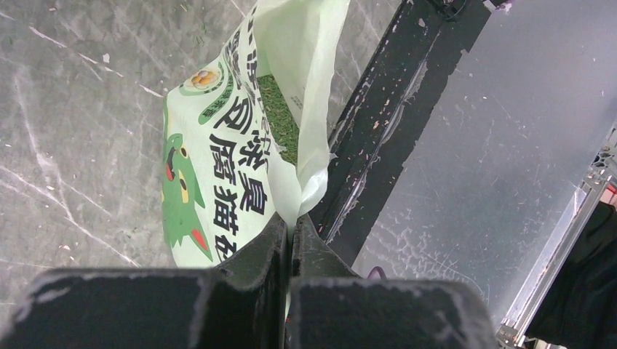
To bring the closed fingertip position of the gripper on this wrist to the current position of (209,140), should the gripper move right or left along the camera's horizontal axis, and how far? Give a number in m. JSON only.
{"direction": "left", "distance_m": 0.051}

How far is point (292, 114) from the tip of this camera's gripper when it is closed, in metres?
0.047

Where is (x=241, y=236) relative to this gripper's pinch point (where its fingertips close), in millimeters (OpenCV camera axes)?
(-29, 14, 16)

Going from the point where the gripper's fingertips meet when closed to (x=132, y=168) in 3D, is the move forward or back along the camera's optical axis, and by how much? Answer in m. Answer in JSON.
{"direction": "forward", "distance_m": 0.191}

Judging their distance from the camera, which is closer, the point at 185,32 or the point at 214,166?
the point at 214,166

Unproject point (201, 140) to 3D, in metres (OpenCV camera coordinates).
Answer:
(-0.063, -0.021, 0.187)

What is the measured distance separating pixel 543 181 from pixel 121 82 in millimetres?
667

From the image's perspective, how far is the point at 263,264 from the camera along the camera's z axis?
0.268ft

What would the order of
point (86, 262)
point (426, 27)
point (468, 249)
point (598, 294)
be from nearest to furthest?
1. point (86, 262)
2. point (426, 27)
3. point (468, 249)
4. point (598, 294)

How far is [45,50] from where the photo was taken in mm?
295

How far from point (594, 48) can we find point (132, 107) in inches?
28.21

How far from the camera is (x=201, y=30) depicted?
0.334m

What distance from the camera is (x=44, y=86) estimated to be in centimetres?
30.0

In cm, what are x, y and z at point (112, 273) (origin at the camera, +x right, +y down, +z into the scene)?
(-2.1, 1.1, 3.4)

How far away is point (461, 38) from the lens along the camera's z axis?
43.7 cm

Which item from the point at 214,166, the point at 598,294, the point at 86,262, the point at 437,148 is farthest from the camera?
the point at 598,294

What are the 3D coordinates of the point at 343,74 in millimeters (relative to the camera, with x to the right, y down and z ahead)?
(45, -128, 395)

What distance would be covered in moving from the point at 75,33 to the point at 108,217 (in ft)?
0.617

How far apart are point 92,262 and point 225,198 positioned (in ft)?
0.900

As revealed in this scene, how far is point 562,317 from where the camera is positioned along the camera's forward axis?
80.0cm

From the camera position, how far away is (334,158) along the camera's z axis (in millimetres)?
415

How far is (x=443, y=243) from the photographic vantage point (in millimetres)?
508

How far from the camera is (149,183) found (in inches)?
13.73

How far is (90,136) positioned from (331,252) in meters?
0.332

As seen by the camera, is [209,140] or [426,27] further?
[426,27]

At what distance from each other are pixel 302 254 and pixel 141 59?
32.2 cm

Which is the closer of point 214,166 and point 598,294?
point 214,166
